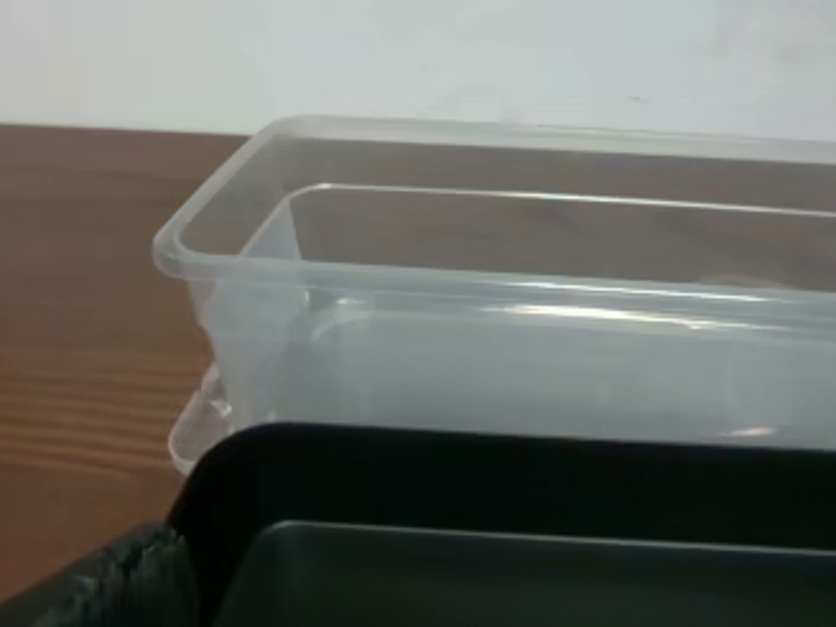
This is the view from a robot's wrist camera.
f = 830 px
Q1. Am I to the right of the black tray at column 462, row 579, meaning I should slide left?
A1. Yes

Q2. how far ahead of the gripper tips is the black tray at column 462, row 579 along its axis
(in mm)
A2. 139 millimeters

